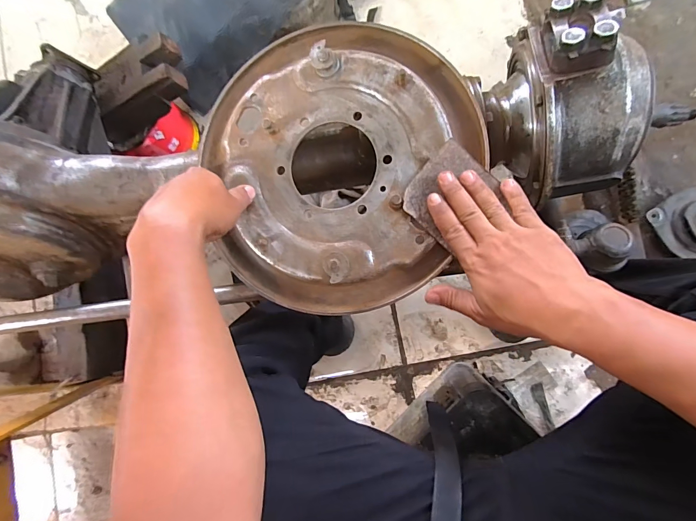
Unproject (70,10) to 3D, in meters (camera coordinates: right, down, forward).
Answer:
(-0.666, -0.601, 0.895)

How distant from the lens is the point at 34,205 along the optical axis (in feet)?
1.394

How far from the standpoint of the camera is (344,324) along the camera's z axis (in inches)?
25.90

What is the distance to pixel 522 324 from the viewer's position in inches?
10.98

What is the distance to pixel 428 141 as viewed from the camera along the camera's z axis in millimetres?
357

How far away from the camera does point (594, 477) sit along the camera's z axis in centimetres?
30.2

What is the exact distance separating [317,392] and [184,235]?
53.9 cm

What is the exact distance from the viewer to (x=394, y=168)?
0.365 m

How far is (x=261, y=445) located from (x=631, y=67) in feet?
1.484

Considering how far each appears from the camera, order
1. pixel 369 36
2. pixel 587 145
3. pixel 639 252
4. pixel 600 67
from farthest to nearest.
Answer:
1. pixel 639 252
2. pixel 369 36
3. pixel 587 145
4. pixel 600 67

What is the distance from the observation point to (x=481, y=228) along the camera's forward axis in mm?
321

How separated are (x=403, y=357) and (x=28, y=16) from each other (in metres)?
1.205

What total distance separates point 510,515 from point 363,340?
1.413 feet

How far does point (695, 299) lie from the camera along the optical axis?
312 millimetres

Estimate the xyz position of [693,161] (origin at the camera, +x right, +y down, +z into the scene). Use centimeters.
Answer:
(62.5, -17.9, 62.6)

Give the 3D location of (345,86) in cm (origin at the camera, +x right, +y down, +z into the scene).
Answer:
(-0.2, -18.2, 37.8)

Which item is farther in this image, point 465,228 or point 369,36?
point 369,36

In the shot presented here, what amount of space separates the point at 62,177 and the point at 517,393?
769 millimetres

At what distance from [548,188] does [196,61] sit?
0.676 metres

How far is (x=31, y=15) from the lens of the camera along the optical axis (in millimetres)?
911

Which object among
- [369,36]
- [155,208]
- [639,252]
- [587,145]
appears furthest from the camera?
[639,252]

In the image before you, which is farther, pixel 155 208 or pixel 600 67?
pixel 600 67

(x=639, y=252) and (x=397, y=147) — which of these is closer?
(x=397, y=147)
